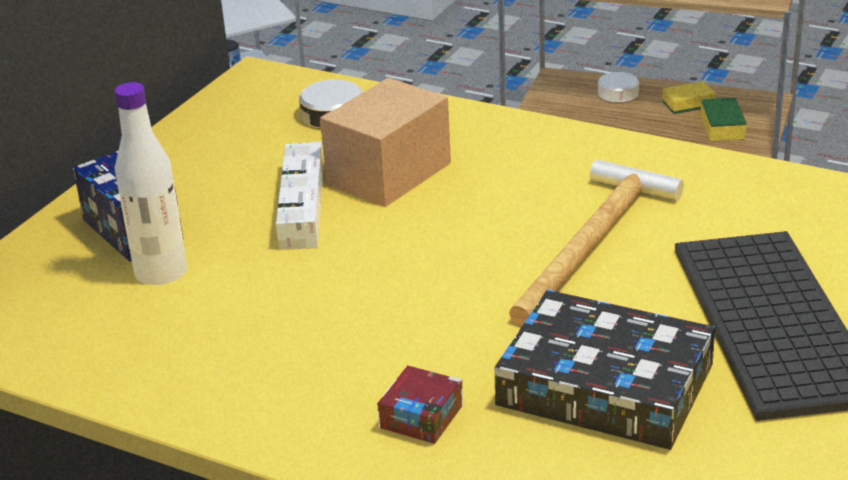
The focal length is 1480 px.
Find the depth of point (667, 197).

5.8 ft

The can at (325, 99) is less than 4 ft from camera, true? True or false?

false

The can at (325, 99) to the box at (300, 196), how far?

0.8 ft

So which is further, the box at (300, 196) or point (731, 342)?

the box at (300, 196)

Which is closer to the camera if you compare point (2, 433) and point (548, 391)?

point (548, 391)

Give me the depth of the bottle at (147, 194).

5.3 ft

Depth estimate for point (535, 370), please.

4.7 ft

